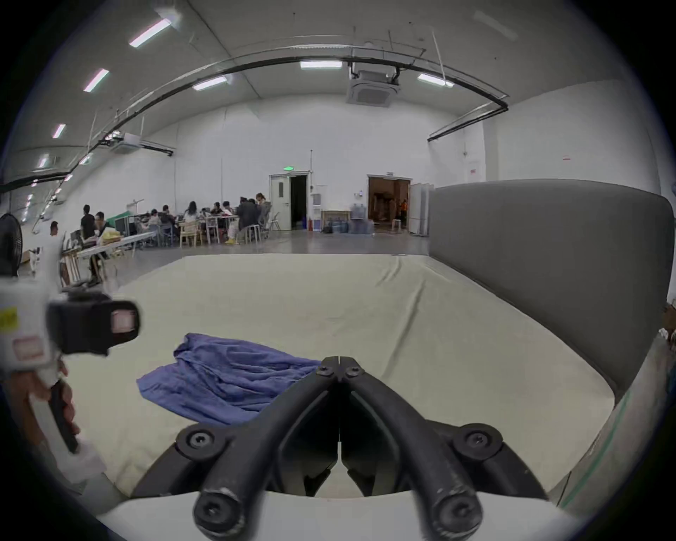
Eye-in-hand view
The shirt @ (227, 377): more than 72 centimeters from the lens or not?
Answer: no
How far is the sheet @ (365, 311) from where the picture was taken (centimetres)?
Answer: 64 centimeters
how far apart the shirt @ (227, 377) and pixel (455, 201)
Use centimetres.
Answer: 131 centimeters
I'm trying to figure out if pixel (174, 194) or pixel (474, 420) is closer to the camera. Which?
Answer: pixel (474, 420)
